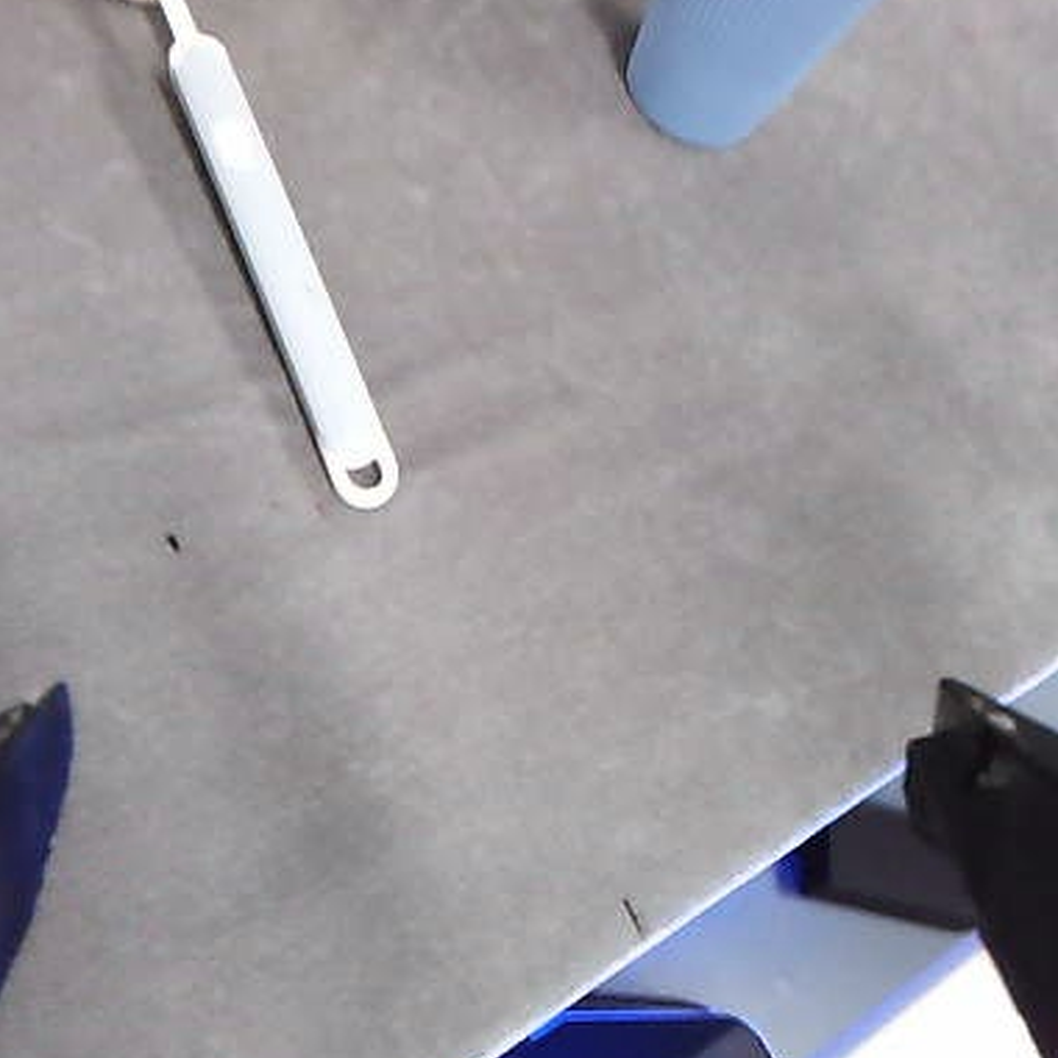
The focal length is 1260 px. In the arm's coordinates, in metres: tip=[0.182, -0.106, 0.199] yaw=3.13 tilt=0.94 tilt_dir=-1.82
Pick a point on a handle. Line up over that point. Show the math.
Handle: at (293, 290)
Going straight down, the gripper lands at: (248, 1009)
Gap right in the image ≈ -0.009 m (measured parallel to the ground, though from here the point appears right of the landing spot)
Gap up in the image ≈ 0.194 m
Image right, in the arm's axes = (cos(yaw), sin(yaw)) = (cos(3.13), sin(3.13)) = (-1.000, 0.012)
Image up, in the arm's axes = (-sin(yaw), cos(yaw)) = (-0.012, -1.000)
Move = gap right × image right + gap up × image up = -0.009 × (-1.000, 0.012) + 0.194 × (-0.012, -1.000) = (0.007, -0.194) m
Goal = tip + move = (0.182, -0.106) + (0.007, -0.194) = (0.189, -0.300) m
Distance to move = √(0.007² + (-0.194)²) = 0.194 m
Lined up before moving (within 0.02 m)? 0.194 ≥ 0.02, so no
